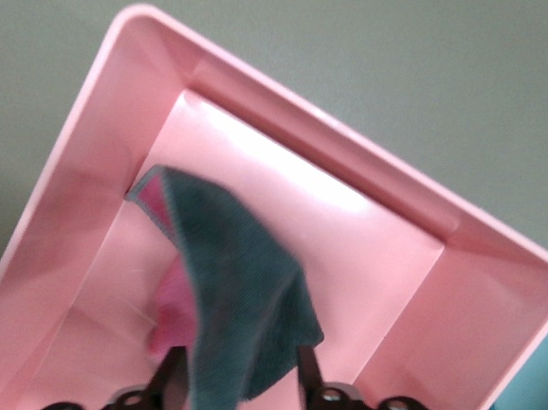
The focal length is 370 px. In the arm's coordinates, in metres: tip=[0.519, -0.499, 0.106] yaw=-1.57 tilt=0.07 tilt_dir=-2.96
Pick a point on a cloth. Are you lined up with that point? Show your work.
Cloth: at (255, 312)
Going straight down, the gripper lands at: (246, 307)
Offset right in the image ≈ 0.005 m
Offset up in the image ≈ -0.005 m
Image right, in the arm's axes = (cos(yaw), sin(yaw)) = (cos(-1.57), sin(-1.57)) = (0.001, -1.000)
Image up, in the arm's axes = (-sin(yaw), cos(yaw)) = (1.000, 0.001)
Move = offset right × image right + offset up × image up = 0.005 × (0.001, -1.000) + (-0.005) × (1.000, 0.001) = (-0.005, -0.005) m
Target = tip + move = (0.519, -0.499) + (-0.005, -0.005) = (0.514, -0.504) m
Distance to move = √((-0.005)² + (-0.005)²) = 0.007 m
Lined up (within 0.02 m)? 0.007 < 0.02, so yes
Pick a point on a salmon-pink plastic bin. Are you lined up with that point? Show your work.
Salmon-pink plastic bin: at (436, 300)
Going straight down, the gripper lands at: (246, 307)
Offset right in the image ≈ 0.132 m
Offset up in the image ≈ -0.010 m
Image right, in the arm's axes = (cos(yaw), sin(yaw)) = (cos(-1.57), sin(-1.57)) = (0.001, -1.000)
Image up, in the arm's axes = (-sin(yaw), cos(yaw)) = (1.000, 0.001)
Move = offset right × image right + offset up × image up = 0.132 × (0.001, -1.000) + (-0.010) × (1.000, 0.001) = (-0.010, -0.132) m
Target = tip + move = (0.519, -0.499) + (-0.010, -0.132) = (0.509, -0.631) m
Distance to move = √((-0.010)² + (-0.132)²) = 0.132 m
Lined up (within 0.02 m)? 0.132 ≥ 0.02, so no
